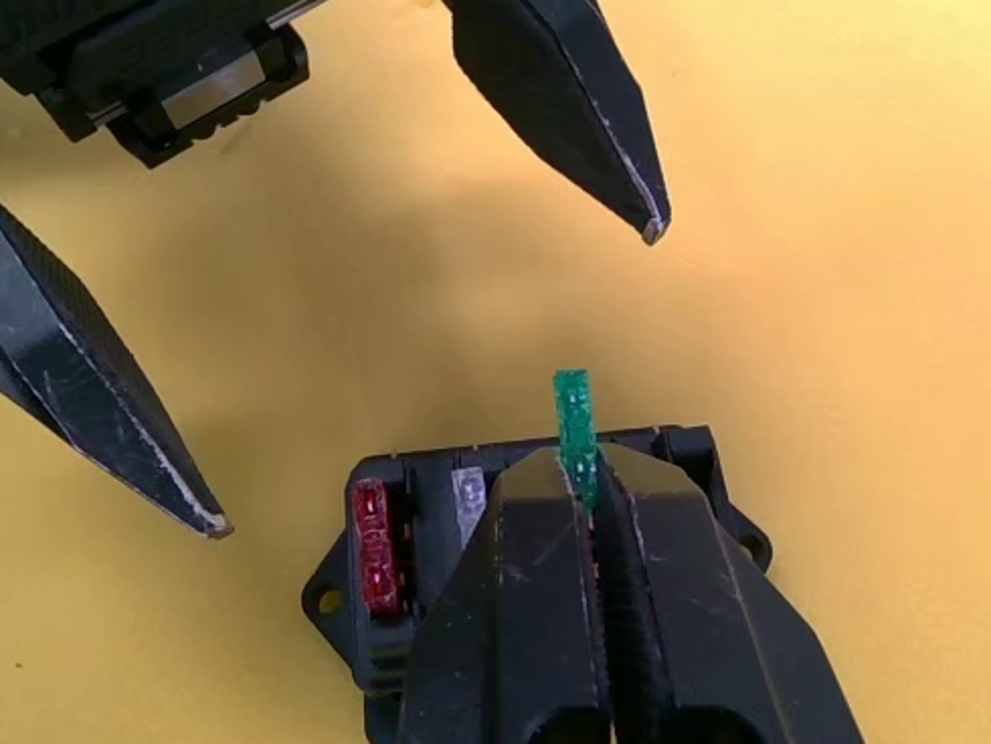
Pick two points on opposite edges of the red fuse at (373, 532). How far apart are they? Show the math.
Physical span ≈ 2.2 cm
Edge pixels: (366, 479), (385, 615)
Span in pixels = √((385 - 366)² + (615 - 479)²) = 137 px
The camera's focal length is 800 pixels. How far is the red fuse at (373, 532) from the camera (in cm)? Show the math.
Distance = focal length × physical span / span in pixels = 800 × 2.2 / 137 = 12.8 cm
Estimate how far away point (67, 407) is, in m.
0.096
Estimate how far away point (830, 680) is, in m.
0.063
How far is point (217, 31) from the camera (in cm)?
12.6
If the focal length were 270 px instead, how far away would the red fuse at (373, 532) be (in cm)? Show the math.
Distance = focal length × physical span / span in pixels = 270 × 2.2 / 137 = 4.3 cm
